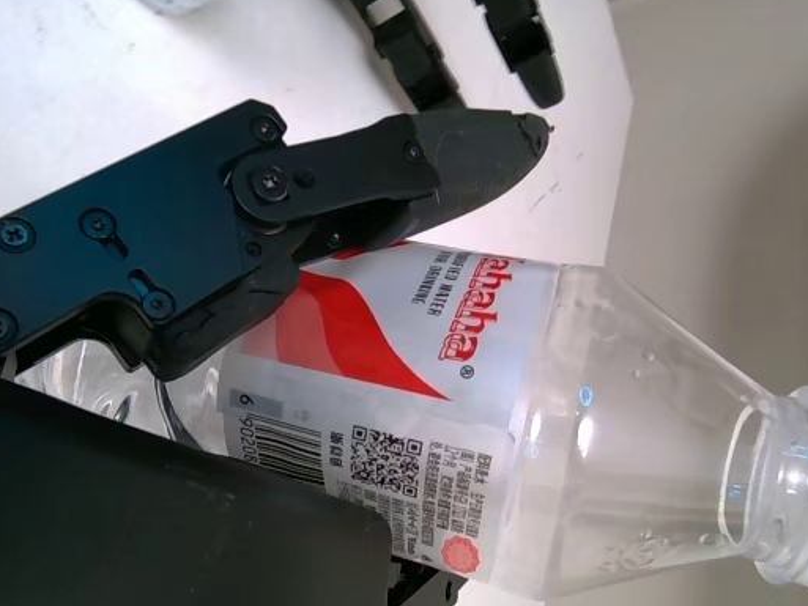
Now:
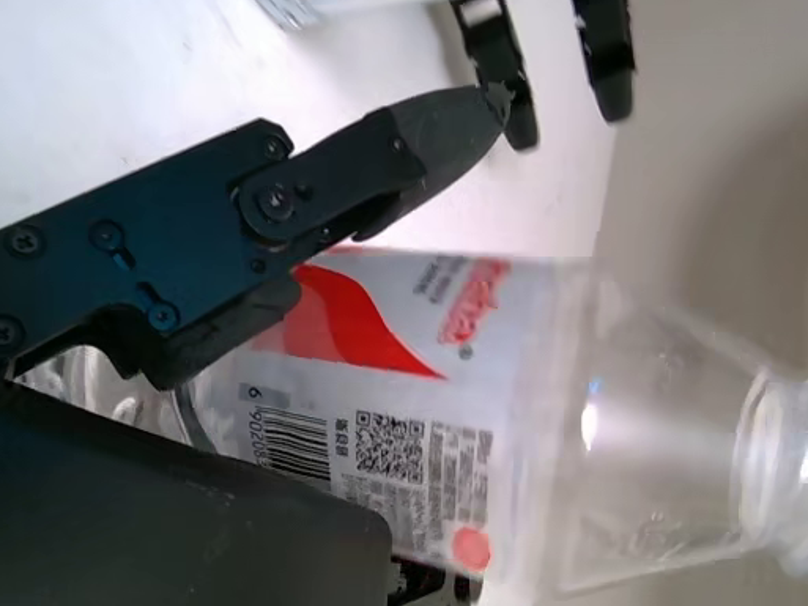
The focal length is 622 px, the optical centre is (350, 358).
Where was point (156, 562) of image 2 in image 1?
on the gripper
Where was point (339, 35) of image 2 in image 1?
[231, 21]
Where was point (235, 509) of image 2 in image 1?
on the gripper
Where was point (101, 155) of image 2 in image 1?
out of view
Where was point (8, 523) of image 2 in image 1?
on the gripper
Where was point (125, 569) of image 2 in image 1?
on the gripper
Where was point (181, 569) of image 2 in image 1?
on the gripper
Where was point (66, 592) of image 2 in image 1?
on the gripper
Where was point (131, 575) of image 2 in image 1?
on the gripper
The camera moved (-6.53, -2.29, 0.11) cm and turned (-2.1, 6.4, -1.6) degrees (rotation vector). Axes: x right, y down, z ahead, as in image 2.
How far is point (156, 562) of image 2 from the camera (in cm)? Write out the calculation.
In image 1: it moves with the camera, so can't triangulate
Depth by eye ≈ 6.2 cm
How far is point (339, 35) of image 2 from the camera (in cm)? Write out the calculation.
In image 1: (231, 21)
Lens distortion: small
With the camera's turn undone = (231, 21) rotated by (2.1, -6.4, 1.6) degrees = (164, -23)
Disparity in x = 164 − 339 = -175 px
Pixels from centre = 164 − 350 = -186 px
Depth = (focal length × move right − pixels from centre × move ahead) / disparity = (622 × (-6.53) − (-186) × 0.11) / (-175) = (-4061.66 − (-20.46)) / (-175) = -4041.2 / (-175) = 23.1 cm
